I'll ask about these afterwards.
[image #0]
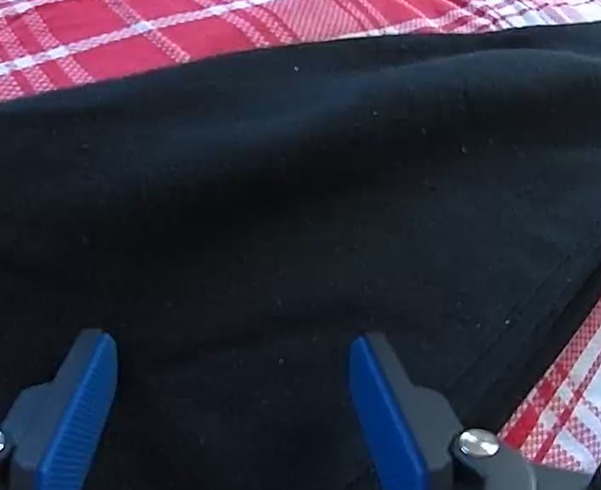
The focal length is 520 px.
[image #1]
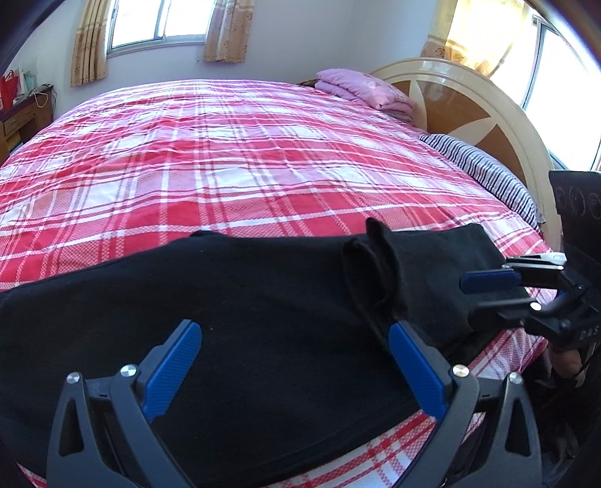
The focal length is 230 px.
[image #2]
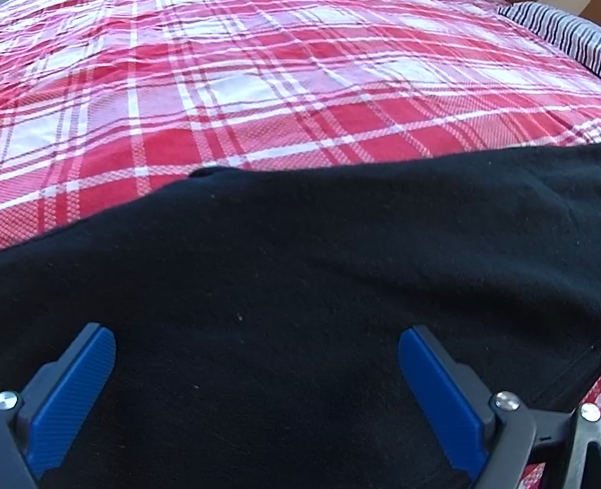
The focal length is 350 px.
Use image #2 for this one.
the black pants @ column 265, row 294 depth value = 12.3 centimeters
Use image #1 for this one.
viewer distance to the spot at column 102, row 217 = 15.6 centimeters
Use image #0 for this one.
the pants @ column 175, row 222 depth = 13.2 centimeters
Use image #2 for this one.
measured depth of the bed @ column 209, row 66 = 24.7 centimeters
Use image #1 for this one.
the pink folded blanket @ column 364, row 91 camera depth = 88.8 centimeters
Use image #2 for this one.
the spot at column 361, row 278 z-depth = 13.2 centimeters
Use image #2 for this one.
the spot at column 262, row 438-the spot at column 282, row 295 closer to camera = The spot at column 262, row 438
